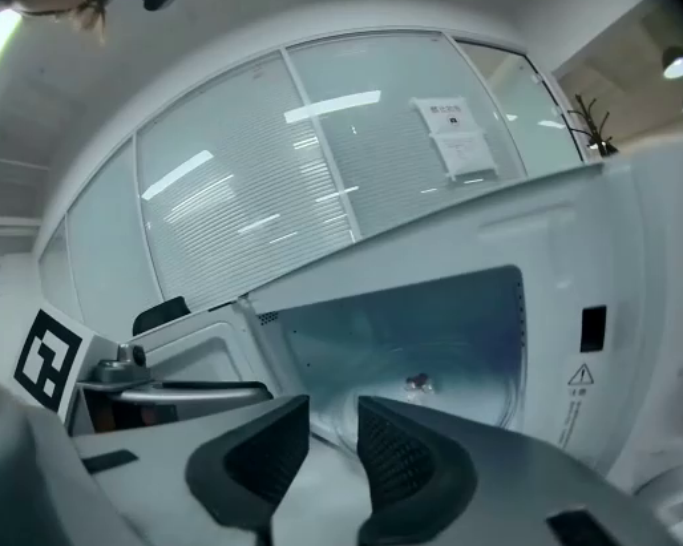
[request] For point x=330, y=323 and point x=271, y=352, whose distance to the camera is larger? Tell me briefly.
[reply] Point x=330, y=323.
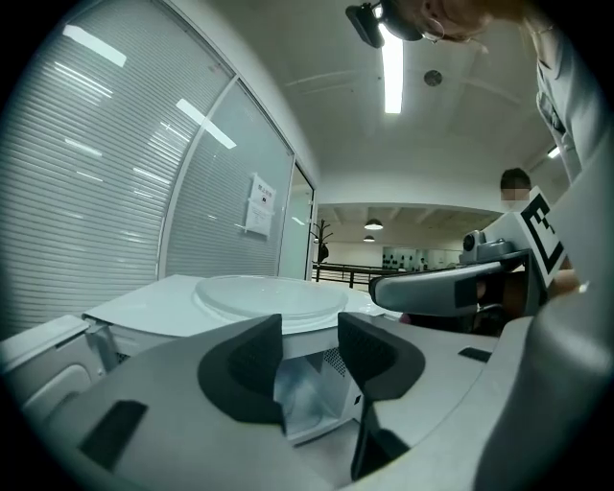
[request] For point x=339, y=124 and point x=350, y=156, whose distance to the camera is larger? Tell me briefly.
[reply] Point x=350, y=156.
